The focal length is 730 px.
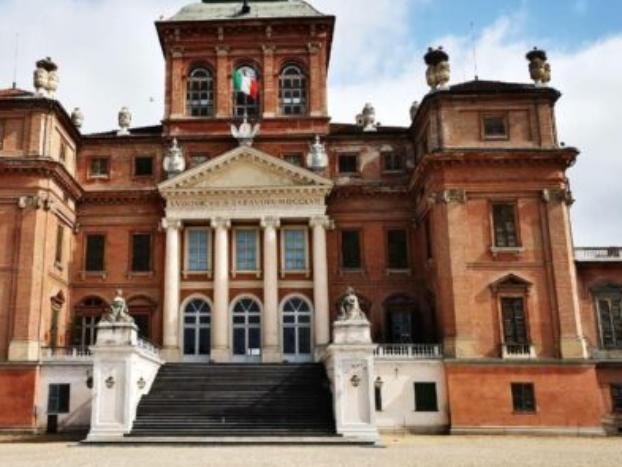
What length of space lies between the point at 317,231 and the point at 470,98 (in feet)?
30.4

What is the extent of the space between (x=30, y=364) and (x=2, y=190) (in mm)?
7906

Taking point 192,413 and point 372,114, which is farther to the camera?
point 372,114

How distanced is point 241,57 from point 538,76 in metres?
15.1

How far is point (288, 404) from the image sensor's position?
2731 cm

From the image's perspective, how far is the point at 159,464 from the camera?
1717 centimetres

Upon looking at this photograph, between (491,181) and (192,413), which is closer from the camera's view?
(192,413)

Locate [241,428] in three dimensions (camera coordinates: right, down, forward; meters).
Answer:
(-2.39, 6.61, 25.03)

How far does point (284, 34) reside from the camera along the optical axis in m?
39.0

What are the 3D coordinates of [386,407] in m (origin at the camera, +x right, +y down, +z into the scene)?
(3.06, 7.09, 30.55)

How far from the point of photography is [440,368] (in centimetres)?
3094

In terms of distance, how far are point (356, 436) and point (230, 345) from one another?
38.7 ft

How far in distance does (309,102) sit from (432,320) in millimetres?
13028

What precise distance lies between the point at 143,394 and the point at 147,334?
749 centimetres

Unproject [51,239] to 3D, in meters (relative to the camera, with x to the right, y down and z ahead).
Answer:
(-11.85, 0.30, 32.56)

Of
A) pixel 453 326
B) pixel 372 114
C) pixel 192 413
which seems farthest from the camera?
pixel 372 114

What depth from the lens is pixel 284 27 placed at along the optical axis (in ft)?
128

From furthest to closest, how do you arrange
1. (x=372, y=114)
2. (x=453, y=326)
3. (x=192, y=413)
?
(x=372, y=114) → (x=453, y=326) → (x=192, y=413)

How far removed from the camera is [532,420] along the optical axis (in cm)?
3041

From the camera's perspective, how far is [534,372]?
30.8 meters

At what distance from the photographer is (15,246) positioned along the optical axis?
31.4 meters

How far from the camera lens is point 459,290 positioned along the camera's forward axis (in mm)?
31455

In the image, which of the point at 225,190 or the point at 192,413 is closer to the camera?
the point at 192,413
